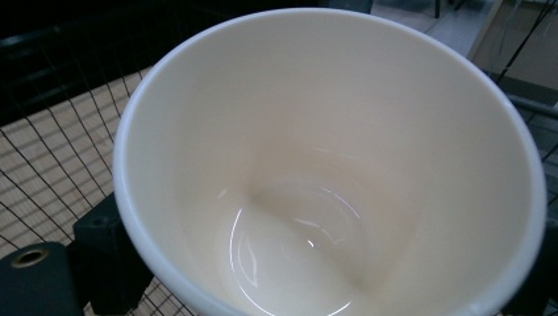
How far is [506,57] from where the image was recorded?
4.001ft

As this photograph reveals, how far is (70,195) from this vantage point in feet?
1.167

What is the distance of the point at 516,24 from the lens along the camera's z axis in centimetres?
116.2

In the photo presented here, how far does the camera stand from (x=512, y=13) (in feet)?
3.796

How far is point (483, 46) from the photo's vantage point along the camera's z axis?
4.173 ft

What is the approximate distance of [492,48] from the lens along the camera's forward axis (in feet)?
4.091

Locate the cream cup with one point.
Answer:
(329,163)
